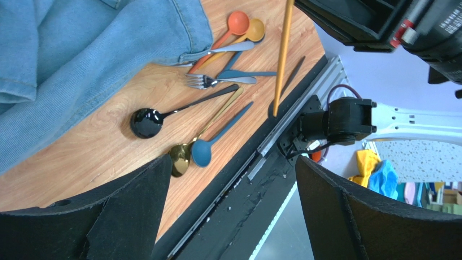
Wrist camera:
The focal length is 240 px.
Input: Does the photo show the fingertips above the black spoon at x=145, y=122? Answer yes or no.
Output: No.
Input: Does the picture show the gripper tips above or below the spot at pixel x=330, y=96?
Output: Below.
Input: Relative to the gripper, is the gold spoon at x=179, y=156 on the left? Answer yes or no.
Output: Yes.
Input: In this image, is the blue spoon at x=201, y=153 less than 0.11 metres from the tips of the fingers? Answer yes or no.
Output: No.
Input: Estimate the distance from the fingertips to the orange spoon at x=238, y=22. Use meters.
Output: 0.352 metres.
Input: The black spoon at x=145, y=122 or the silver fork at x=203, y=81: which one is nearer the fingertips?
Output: The black spoon.
